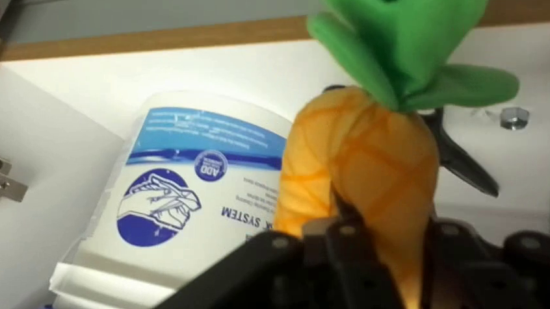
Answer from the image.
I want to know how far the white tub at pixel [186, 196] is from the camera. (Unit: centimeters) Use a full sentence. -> Looking through the camera, the white tub at pixel [186, 196] is about 32.9cm away.
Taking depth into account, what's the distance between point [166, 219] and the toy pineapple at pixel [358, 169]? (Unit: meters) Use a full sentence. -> Taking depth into account, point [166, 219] and the toy pineapple at pixel [358, 169] are 0.198m apart.
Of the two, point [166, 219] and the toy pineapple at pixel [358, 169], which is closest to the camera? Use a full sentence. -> Of point [166, 219] and the toy pineapple at pixel [358, 169], the one in front from the camera's view is the toy pineapple at pixel [358, 169].
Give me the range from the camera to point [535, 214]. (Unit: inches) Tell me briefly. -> In this image, the depth of point [535, 214] is roughly 17.4in.
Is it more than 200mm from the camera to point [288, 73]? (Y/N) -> Y
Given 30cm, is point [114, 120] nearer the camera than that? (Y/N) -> N
